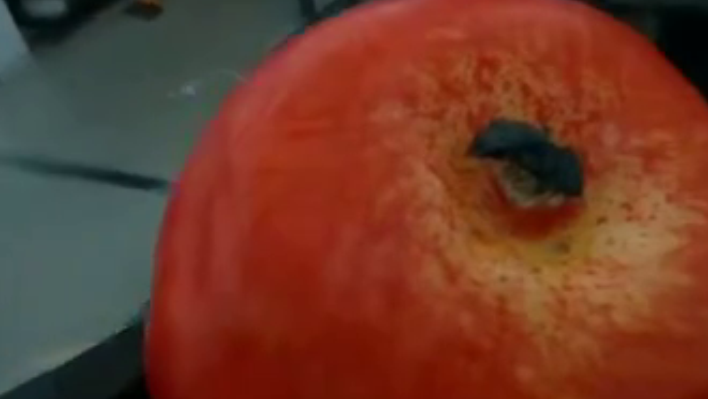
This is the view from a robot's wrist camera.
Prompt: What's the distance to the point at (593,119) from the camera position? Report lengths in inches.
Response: About 2.8 in

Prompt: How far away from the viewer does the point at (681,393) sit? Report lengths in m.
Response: About 0.061 m

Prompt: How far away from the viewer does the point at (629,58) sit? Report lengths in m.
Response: About 0.075 m

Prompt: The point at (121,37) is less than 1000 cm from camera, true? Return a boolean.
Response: True

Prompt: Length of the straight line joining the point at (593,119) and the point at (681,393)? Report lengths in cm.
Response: About 2.8 cm

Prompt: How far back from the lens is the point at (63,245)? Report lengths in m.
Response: About 2.592 m

